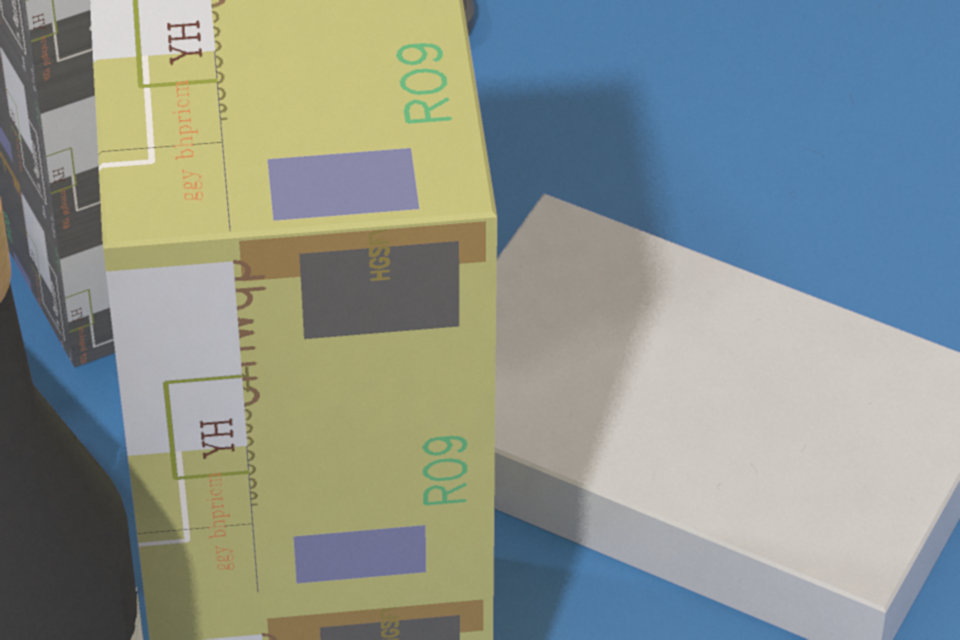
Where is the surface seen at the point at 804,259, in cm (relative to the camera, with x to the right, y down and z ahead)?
(8.5, -1.6, 88.7)

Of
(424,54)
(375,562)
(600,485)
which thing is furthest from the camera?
(600,485)

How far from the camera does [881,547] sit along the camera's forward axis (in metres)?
0.794

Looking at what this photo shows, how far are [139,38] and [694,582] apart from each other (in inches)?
8.83

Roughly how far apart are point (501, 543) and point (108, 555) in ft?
0.651

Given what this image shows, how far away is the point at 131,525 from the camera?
2.715 feet

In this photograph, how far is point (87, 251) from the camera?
2.730 ft

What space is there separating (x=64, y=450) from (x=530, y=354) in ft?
0.734

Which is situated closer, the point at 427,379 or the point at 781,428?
the point at 427,379

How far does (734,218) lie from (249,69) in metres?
0.266

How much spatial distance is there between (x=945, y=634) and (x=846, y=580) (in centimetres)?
3.5

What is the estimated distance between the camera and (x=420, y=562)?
0.708 m

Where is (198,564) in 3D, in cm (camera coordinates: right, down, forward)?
(-5.8, 5.1, 70.0)

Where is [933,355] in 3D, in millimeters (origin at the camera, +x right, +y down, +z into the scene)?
(112, 9, 834)

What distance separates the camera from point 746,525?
0.798 m

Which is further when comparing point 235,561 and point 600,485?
point 600,485

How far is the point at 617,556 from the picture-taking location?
81.9 cm

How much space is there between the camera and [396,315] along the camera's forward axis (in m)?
0.649

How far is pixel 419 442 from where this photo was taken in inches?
26.71

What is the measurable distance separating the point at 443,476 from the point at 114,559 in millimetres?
78

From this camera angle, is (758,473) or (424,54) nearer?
(424,54)

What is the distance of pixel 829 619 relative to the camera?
2.607 ft

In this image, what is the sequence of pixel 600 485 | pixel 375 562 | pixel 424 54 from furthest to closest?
pixel 600 485 → pixel 375 562 → pixel 424 54
